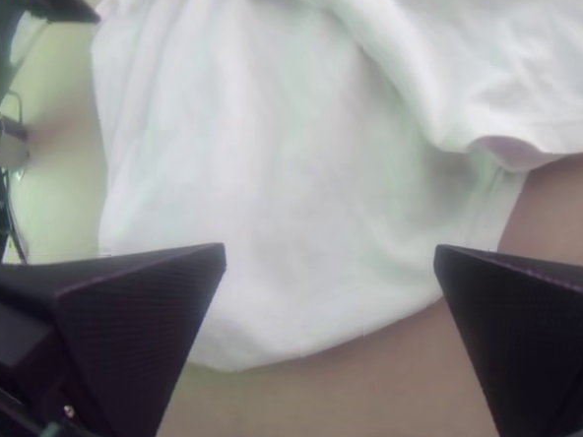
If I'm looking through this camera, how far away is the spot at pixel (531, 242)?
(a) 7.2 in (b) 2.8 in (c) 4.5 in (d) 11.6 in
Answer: (a) 7.2 in
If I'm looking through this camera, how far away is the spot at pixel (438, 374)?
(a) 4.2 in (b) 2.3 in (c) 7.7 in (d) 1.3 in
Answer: (c) 7.7 in
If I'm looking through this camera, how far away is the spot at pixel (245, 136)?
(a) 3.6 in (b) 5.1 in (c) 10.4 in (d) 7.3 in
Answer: (c) 10.4 in
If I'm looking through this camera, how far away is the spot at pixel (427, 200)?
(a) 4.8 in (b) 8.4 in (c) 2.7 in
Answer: (b) 8.4 in
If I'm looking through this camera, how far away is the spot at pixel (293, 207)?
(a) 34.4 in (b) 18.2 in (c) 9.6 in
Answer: (c) 9.6 in
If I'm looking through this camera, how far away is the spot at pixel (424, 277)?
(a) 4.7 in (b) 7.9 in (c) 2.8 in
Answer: (b) 7.9 in
